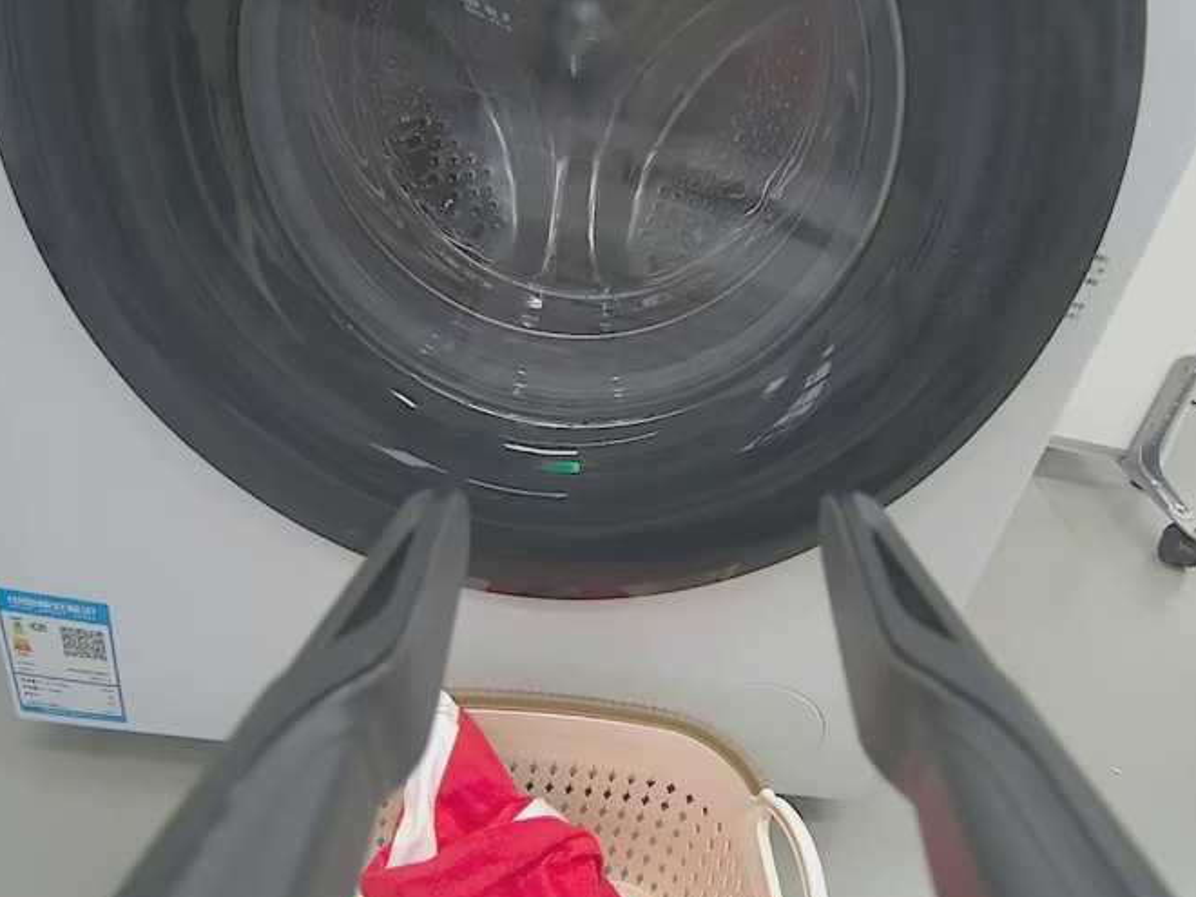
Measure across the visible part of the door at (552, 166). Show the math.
Physical span ≈ 42.7 cm
Edges: (6, 166), (1124, 166)
Apparent span = 1124 − 6 = 1118 px
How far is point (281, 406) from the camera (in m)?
0.403
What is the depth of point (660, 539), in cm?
43.8
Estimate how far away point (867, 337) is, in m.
0.404
